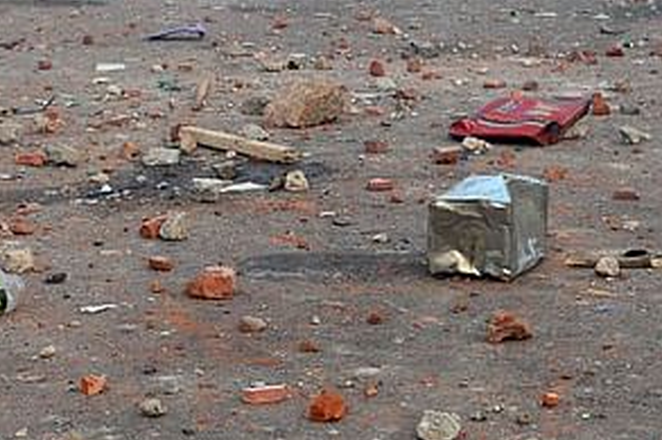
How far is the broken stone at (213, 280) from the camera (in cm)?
473.8
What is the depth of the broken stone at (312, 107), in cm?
687.1
